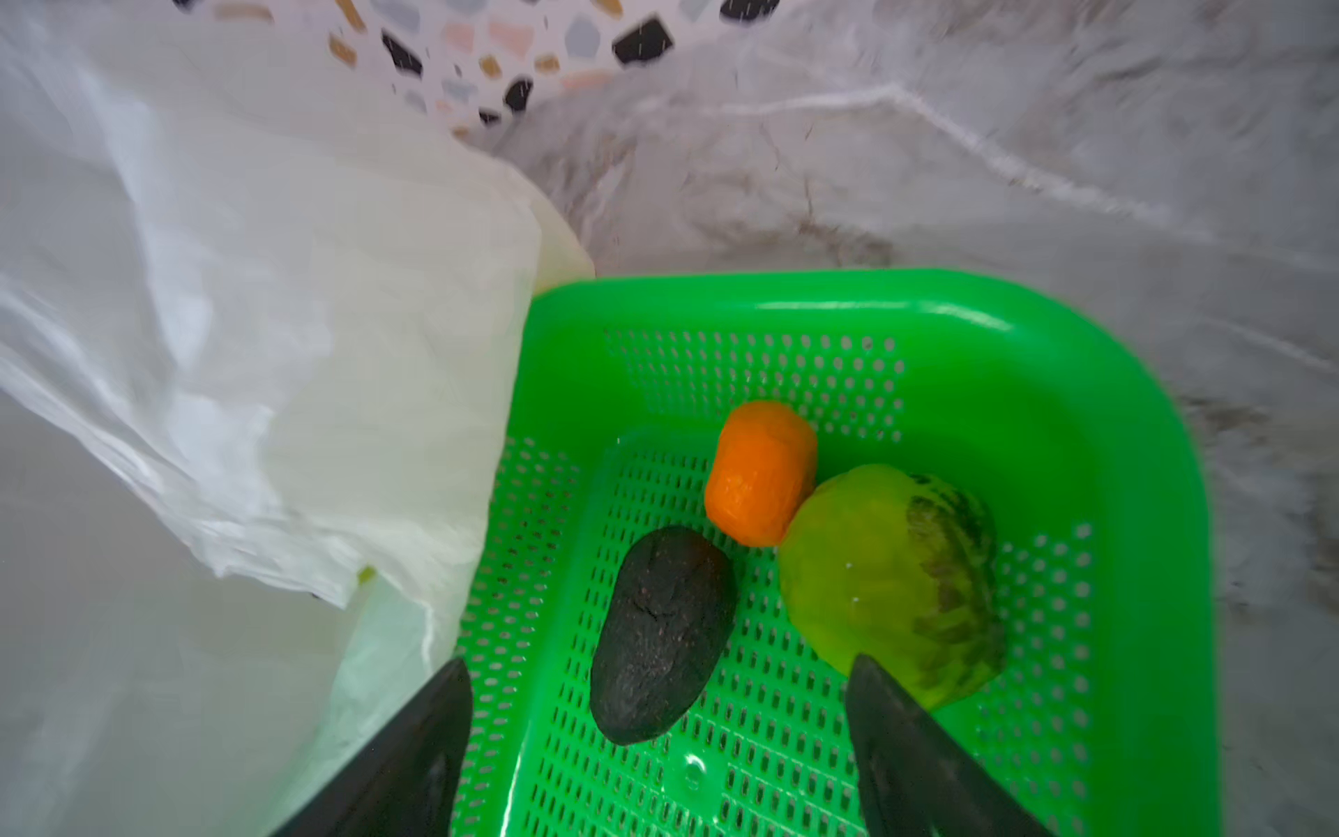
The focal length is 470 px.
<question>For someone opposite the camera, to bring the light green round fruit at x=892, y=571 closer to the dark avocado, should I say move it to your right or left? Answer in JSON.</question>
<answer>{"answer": "right"}</answer>
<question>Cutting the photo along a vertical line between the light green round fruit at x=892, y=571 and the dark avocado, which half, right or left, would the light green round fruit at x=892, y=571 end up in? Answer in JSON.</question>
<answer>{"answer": "right"}</answer>
